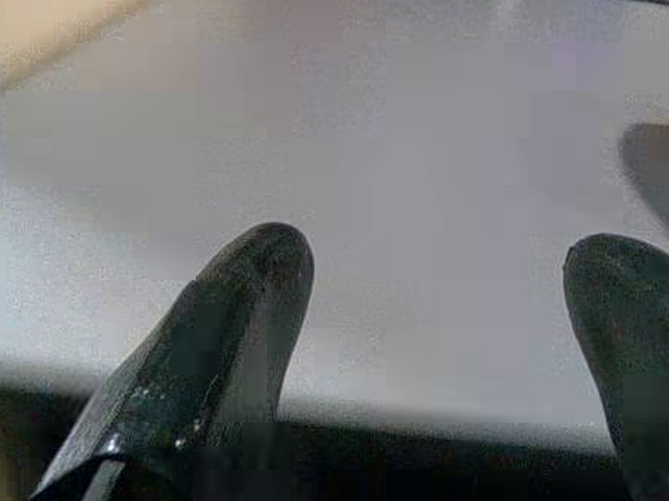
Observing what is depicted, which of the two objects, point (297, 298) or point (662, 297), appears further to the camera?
point (297, 298)

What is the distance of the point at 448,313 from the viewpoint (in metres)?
0.220

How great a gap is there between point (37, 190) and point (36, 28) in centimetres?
12.1

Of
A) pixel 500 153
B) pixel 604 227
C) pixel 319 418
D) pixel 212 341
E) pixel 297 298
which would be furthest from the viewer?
pixel 500 153

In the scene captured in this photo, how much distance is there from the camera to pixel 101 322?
206 mm

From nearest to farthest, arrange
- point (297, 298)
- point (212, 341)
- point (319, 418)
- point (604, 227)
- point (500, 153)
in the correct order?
1. point (212, 341)
2. point (297, 298)
3. point (319, 418)
4. point (604, 227)
5. point (500, 153)

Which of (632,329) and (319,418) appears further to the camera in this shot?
(319,418)

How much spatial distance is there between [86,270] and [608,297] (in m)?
0.189

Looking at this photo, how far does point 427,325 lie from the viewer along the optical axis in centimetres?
21.5

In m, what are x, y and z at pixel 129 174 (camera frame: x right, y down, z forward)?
(-0.092, -0.035, 0.281)

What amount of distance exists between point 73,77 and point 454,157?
22.3 centimetres

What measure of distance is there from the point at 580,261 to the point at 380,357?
0.115 meters

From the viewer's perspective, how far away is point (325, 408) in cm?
18.7

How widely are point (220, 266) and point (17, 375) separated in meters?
0.136

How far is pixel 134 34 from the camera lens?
0.428 m

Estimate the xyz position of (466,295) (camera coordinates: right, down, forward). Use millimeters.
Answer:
(50, 17, 228)

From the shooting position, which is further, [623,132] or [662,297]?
[623,132]

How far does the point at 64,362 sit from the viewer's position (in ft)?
0.629

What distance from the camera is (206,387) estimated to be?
0.064 metres

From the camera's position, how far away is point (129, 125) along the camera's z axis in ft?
1.046

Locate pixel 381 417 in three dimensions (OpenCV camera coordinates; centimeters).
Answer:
(1.5, 5.0, 18.6)

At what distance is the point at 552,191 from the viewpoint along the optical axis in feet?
0.978

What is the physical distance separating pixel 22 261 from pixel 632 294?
21.1cm
